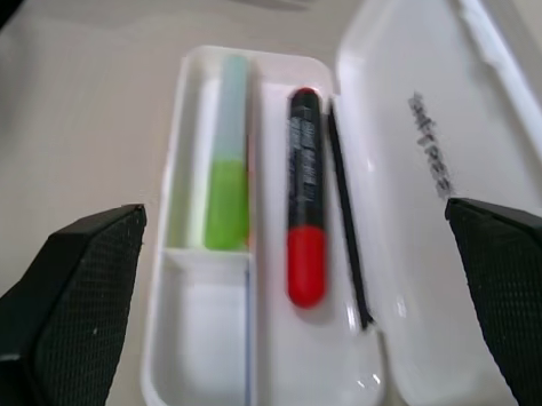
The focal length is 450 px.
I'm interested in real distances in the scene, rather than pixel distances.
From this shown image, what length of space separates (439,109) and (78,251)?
14.7 cm

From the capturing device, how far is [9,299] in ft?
0.20

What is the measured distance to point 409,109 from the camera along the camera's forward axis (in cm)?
20.1

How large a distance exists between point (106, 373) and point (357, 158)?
180 millimetres

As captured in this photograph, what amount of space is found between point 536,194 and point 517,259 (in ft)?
0.18

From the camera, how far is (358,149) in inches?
9.28

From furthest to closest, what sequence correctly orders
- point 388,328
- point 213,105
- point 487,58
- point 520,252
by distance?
point 213,105 → point 388,328 → point 487,58 → point 520,252

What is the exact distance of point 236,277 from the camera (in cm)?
20.1

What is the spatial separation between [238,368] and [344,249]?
0.07 metres

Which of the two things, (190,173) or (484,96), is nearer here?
(484,96)

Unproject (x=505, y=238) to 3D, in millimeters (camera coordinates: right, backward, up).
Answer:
(42, -81, -6)

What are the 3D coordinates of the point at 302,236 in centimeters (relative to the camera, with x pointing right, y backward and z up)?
(1.4, -19.7, -1.4)

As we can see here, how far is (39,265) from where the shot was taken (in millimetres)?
68

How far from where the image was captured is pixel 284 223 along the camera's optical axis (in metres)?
0.22

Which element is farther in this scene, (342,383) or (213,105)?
(213,105)

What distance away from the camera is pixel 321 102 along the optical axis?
0.797 ft

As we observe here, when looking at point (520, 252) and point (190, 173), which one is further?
point (190, 173)

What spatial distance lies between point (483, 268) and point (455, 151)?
8.0 centimetres

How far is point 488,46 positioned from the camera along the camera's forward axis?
5.79 inches

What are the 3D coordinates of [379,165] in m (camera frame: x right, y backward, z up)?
(0.053, -0.222, 0.019)

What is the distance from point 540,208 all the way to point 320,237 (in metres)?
0.09

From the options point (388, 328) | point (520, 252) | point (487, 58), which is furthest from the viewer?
point (388, 328)

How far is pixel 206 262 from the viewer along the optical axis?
200mm
